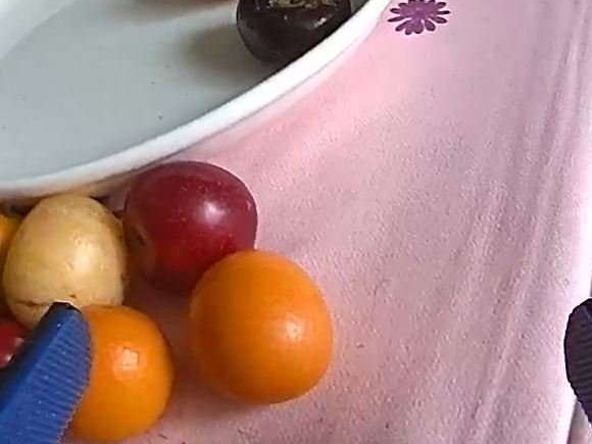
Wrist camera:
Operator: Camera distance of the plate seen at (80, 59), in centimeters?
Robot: 27.2 centimeters.
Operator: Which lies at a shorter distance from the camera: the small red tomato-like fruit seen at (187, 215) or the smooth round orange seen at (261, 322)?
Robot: It's the smooth round orange.
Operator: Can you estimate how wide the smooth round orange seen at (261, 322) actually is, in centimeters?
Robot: About 3.4 centimeters, judging by the image.
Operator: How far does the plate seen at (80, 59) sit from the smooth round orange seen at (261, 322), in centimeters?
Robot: The distance is about 18.3 centimeters.
